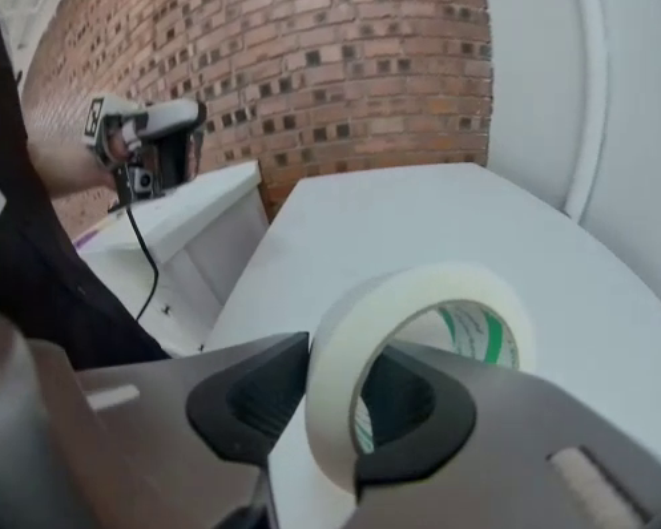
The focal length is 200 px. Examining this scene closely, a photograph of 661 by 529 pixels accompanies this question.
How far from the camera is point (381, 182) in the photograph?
1.668ft

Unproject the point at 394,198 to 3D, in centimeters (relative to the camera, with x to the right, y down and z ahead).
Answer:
(14.8, -15.0, 43.1)

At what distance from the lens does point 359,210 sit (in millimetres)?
414

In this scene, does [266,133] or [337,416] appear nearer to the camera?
[337,416]

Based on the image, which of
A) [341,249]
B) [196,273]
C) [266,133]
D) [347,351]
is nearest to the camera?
[347,351]

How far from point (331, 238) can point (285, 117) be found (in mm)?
505

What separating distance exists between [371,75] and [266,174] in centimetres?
50.6

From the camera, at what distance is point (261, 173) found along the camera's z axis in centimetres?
69.5

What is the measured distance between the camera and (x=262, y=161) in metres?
0.665

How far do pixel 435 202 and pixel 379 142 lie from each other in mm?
331

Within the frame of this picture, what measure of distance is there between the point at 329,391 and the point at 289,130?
2.378 feet

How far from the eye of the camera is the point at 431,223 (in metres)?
0.336

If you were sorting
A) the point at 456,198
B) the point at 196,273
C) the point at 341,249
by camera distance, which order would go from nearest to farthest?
the point at 341,249 < the point at 456,198 < the point at 196,273

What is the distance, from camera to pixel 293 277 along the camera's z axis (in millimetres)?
299

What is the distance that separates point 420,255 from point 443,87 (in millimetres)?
582

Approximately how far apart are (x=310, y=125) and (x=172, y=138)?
0.522 metres

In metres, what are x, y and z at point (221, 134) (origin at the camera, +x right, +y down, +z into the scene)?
(-0.418, -0.475, 0.604)

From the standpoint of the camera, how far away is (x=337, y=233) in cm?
36.5

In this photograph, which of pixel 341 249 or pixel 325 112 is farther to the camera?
pixel 325 112

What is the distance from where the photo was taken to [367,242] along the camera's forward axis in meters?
0.329

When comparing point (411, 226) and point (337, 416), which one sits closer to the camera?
point (337, 416)

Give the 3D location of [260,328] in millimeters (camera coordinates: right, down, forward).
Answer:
(-86, 80, 238)

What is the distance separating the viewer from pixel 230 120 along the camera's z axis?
56.6cm
